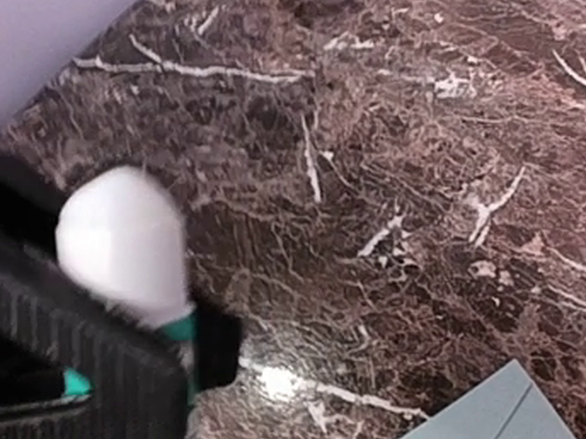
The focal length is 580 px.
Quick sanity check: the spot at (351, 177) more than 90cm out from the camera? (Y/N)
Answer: N
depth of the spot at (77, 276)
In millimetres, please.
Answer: 87mm or so.
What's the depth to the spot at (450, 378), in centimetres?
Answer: The depth is 31.1cm.
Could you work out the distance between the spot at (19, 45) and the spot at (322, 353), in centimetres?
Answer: They're about 47.7cm apart.
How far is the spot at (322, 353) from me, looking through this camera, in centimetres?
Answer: It's roughly 33.9cm from the lens.
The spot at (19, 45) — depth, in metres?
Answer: 0.573m from the camera.
